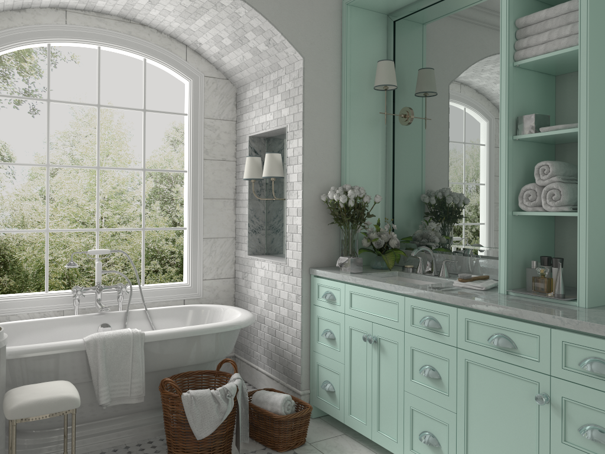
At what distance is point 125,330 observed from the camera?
3.44 meters

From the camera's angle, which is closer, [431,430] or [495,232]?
[431,430]

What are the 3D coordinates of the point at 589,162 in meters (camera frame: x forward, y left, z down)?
(2.48, -1.36, -0.20)

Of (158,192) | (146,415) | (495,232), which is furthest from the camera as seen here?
(158,192)

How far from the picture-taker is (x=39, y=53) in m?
8.70

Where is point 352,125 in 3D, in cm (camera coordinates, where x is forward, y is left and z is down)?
(416, -40, -63)

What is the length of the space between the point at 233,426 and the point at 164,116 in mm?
7427

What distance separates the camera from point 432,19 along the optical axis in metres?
3.94

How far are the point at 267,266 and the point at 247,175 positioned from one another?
2.64 ft

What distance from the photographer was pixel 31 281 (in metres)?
8.64

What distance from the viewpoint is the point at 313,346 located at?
397cm

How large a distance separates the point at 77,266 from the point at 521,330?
128 inches

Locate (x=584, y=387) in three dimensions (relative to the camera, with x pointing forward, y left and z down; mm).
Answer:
(2194, -1182, 765)

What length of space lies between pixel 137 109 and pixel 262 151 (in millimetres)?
1153

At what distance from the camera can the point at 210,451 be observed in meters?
3.18

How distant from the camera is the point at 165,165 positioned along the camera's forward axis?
32.2ft

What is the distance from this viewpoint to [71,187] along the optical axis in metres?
8.96

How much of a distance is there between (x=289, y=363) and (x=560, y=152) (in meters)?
2.47

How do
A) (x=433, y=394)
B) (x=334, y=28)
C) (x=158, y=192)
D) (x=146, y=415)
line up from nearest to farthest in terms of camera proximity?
(x=433, y=394)
(x=146, y=415)
(x=334, y=28)
(x=158, y=192)

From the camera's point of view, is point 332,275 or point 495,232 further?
point 332,275

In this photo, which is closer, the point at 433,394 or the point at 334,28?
the point at 433,394

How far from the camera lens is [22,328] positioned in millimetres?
3806

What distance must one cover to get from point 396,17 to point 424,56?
497mm
